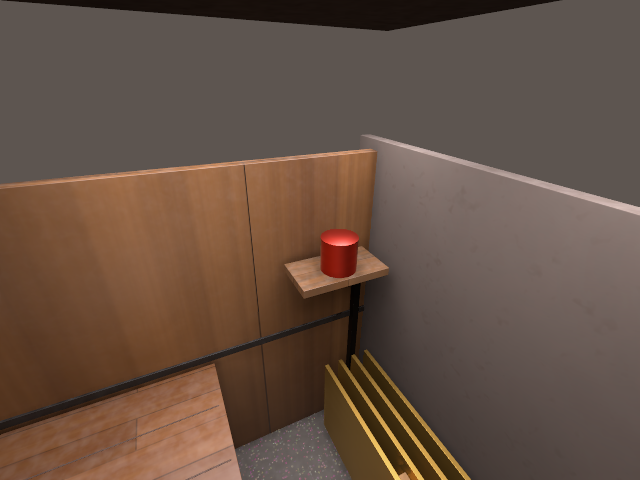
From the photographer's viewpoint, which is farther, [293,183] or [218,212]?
[293,183]

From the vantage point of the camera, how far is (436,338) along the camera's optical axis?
139.4 centimetres

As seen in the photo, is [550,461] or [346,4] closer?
[346,4]

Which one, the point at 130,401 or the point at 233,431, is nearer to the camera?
the point at 130,401

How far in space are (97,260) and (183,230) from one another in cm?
31.5

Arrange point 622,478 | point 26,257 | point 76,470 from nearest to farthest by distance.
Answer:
point 622,478 < point 26,257 < point 76,470

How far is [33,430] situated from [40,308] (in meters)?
0.552

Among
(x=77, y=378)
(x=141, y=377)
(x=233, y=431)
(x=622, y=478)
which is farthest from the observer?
(x=233, y=431)

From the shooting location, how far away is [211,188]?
4.107 feet

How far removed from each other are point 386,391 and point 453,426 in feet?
1.539

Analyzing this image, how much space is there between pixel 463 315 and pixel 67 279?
4.859 feet

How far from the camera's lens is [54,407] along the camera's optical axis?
4.386 ft

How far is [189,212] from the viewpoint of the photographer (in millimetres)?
1253

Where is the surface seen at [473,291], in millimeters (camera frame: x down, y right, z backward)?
(187, 559, -1161)

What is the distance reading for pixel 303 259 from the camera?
1595mm

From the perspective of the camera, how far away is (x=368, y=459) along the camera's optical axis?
5.124 feet

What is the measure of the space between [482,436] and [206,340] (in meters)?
1.258

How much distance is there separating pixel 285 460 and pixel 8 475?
1293 millimetres

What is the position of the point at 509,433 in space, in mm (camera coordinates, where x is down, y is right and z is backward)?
(690, 676, -1137)

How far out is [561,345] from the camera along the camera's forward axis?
0.912m

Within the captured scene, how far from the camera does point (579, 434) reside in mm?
915

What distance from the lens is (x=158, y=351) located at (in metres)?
1.453

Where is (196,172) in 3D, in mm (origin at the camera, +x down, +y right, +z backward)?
(-255, -466, -1203)
